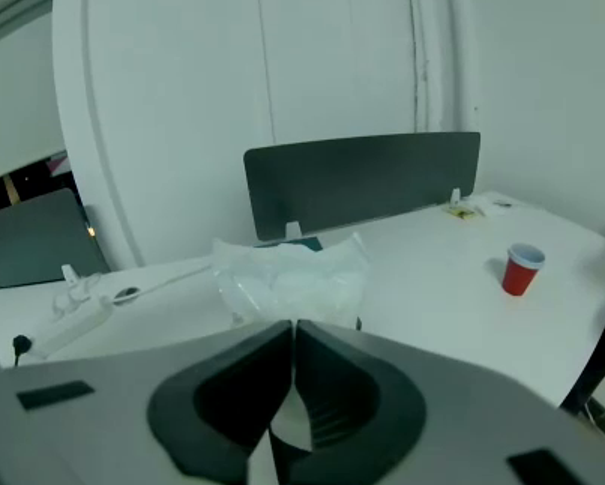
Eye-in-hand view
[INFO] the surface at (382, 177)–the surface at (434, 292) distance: 34 cm
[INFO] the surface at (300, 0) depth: 42 cm
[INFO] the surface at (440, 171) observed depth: 66 cm
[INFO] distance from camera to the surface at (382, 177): 60 cm
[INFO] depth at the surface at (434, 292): 40 cm
